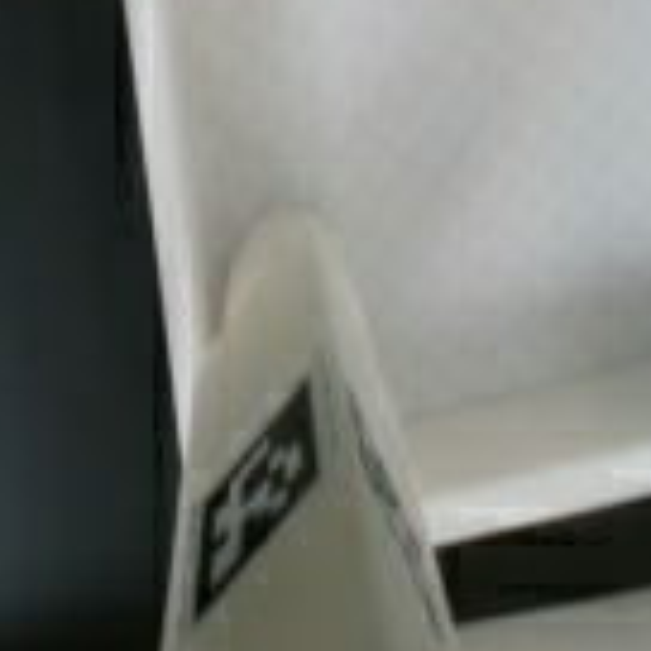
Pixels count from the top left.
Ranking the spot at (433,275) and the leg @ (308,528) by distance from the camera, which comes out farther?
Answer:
The spot at (433,275)
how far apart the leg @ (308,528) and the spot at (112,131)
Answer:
Around 10.5 centimeters
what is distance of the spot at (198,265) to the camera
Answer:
Around 16.7 centimeters
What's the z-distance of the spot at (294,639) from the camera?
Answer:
Around 8.1 centimeters
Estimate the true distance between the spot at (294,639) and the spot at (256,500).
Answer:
Around 2.6 centimeters
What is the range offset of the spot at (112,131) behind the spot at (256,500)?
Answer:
Around 7.1 centimeters
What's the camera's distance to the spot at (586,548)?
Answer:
Around 20.7 centimeters
